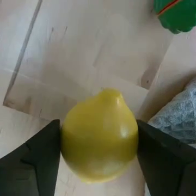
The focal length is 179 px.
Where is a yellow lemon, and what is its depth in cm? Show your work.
Position in the image: (98, 142)
Endpoints: (80, 102), (119, 175)
Span in pixels = √((119 − 80)² + (175 − 102)²) = 83 px
Actual span ≈ 4.4 cm
Depth = focal length × actual span / span in pixels = 179 × 4.4 / 83 = 9.5 cm
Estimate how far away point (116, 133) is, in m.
0.09
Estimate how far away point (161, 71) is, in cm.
12.7
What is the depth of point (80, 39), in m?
0.11
